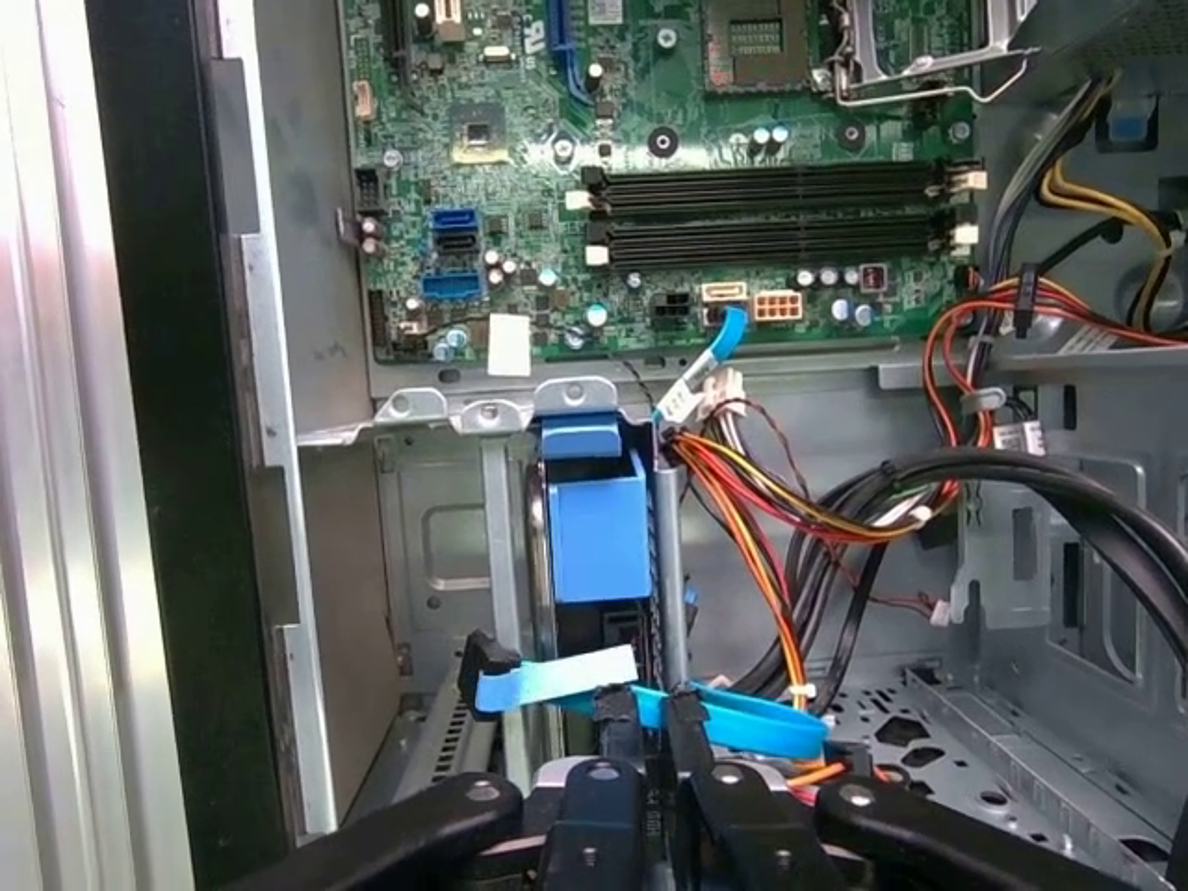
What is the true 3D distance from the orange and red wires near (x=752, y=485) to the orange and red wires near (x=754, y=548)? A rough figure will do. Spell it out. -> Two centimetres
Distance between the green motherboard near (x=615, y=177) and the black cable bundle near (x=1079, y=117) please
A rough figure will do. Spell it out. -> Eighteen centimetres
